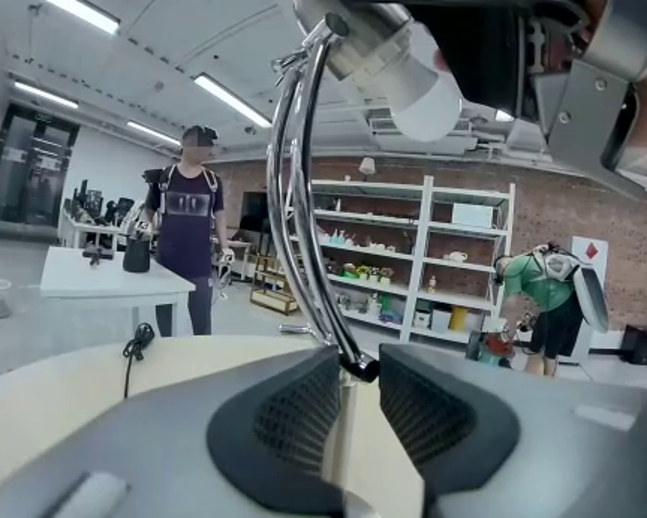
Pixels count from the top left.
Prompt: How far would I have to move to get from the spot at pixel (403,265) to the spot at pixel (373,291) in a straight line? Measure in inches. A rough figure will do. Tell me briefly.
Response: The spot at pixel (403,265) and the spot at pixel (373,291) are 23 in apart.

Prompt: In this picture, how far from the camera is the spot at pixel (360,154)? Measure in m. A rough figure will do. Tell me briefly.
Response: The depth of the spot at pixel (360,154) is 3.50 m.

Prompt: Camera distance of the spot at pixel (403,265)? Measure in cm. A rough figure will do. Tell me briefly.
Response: Along the camera's viewing axis, the spot at pixel (403,265) is 312 cm out.

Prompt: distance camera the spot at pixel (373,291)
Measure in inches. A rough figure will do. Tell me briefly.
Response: In camera coordinates, the spot at pixel (373,291) has a depth of 124 in.

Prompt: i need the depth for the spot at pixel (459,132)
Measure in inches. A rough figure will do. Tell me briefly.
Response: The spot at pixel (459,132) appears at a camera distance of 86 in.

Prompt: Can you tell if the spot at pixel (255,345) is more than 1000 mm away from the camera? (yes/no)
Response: No.

